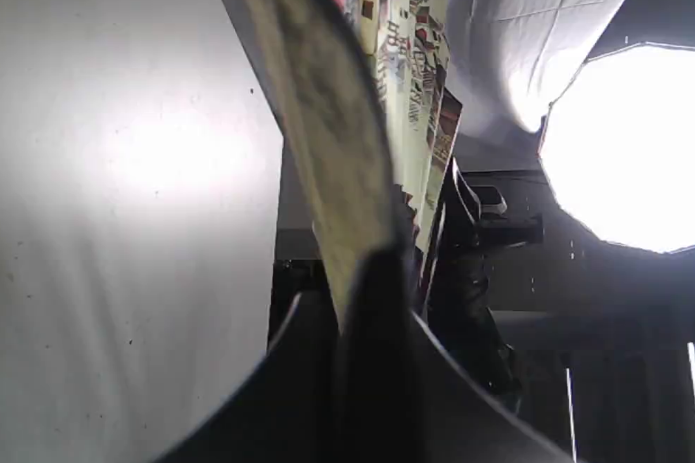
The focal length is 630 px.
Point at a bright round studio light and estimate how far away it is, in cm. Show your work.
Position in the image: (660, 148)
Opposite edges: (648, 250), (672, 45)
Apparent size = sqrt((672 - 648)^2 + (250 - 45)^2) = 206 px
True size: about 89.9 cm
Distance from the camera = focal length * true size / apparent size = 630 * 89.9 / 206 = 274.9 cm
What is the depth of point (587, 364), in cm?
504.8
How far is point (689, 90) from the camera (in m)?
2.742
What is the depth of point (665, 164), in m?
2.721
